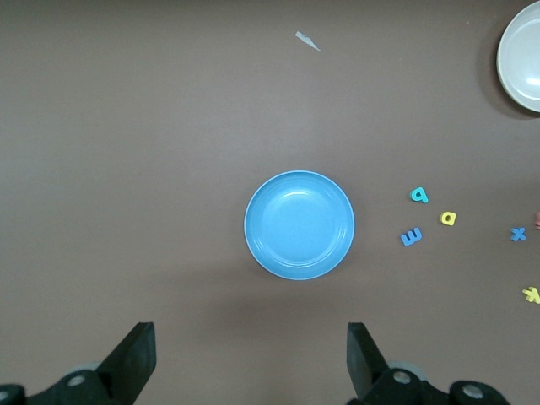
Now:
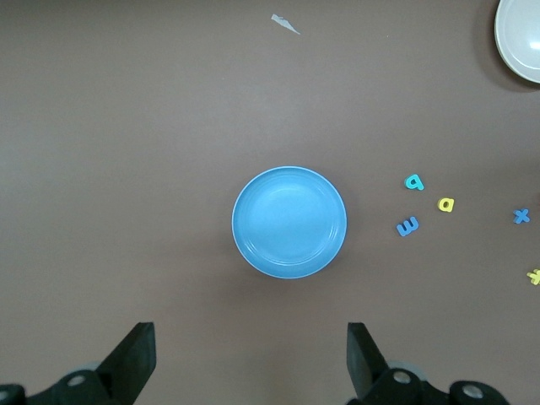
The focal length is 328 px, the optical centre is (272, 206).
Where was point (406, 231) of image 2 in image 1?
[409, 241]
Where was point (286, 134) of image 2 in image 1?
[302, 141]
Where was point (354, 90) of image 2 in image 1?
[368, 105]
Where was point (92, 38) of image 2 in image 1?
[127, 39]
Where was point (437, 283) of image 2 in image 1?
[437, 294]
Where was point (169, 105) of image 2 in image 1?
[193, 106]
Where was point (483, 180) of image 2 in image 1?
[483, 198]
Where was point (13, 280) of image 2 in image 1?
[22, 265]
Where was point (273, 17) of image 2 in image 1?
[297, 34]
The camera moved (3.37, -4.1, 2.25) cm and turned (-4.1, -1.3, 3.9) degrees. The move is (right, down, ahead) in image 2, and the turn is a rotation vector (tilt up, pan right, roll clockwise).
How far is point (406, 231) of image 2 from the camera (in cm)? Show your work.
Same point in image 1: (409, 241)
Lens distortion: small
With the camera's turn undone = (409, 241) rotated by (4.1, 1.3, -3.9) degrees = (419, 208)
Disparity in y = 208 - 231 = -23 px
Pixels from centre = 208 - 206 = 2 px
Depth = (focal length * move down - pixels from centre * move ahead) / disparity = (328 * (-4.1) - 2 * 2.25) / (-23) = (-1344.8 - 4.5) / (-23) = -1349.3 / (-23) = 58.7 cm
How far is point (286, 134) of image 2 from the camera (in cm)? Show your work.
Same point in image 1: (302, 141)
Lens distortion: small
With the camera's turn undone = (302, 141) rotated by (4.1, 1.3, -3.9) degrees = (305, 114)
Disparity in y = 114 - 134 = -20 px
Pixels from centre = 114 - 206 = -92 px
Depth = (focal length * move down - pixels from centre * move ahead) / disparity = (328 * (-4.1) - (-92) * 2.25) / (-20) = (-1344.8 - (-207)) / (-20) = -1137.8 / (-20) = 56.9 cm
